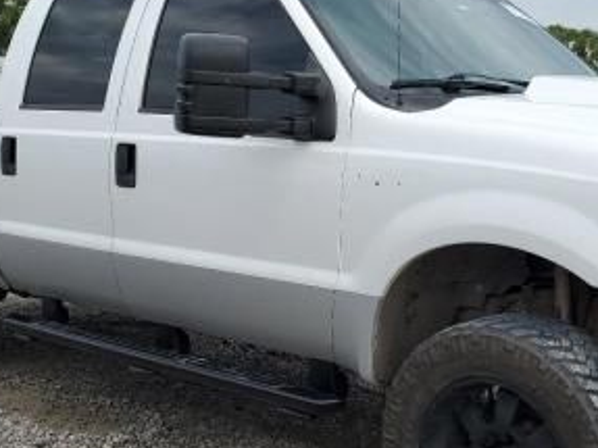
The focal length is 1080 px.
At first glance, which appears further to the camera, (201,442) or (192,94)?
(201,442)

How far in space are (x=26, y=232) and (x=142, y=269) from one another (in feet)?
2.83

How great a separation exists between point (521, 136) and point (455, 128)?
0.82ft

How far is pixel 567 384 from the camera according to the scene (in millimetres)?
2939

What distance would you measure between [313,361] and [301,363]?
6.09 ft

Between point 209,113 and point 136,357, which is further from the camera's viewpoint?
point 136,357

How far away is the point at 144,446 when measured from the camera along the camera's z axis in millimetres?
4707

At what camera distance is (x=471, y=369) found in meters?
3.18

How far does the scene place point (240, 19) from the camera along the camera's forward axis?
4.22m

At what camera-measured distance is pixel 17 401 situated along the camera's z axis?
543 cm

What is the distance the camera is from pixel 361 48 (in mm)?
3856

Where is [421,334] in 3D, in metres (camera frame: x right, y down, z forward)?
(0.43, 0.39, 3.78)

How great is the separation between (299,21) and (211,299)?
3.56 ft

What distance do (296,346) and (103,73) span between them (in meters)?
1.57

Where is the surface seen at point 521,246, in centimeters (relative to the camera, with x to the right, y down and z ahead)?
(65, 7, 312)

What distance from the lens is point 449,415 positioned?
3332mm

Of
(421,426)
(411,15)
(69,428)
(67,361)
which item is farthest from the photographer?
(67,361)

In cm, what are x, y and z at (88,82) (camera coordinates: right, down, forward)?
(-90, -60, 480)

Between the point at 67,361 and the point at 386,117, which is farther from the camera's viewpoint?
the point at 67,361

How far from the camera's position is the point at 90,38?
4.90 m

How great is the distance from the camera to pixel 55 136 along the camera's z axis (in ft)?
15.9

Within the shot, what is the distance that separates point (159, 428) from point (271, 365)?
106 centimetres

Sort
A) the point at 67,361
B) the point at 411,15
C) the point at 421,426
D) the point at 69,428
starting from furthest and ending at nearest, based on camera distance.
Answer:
1. the point at 67,361
2. the point at 69,428
3. the point at 411,15
4. the point at 421,426
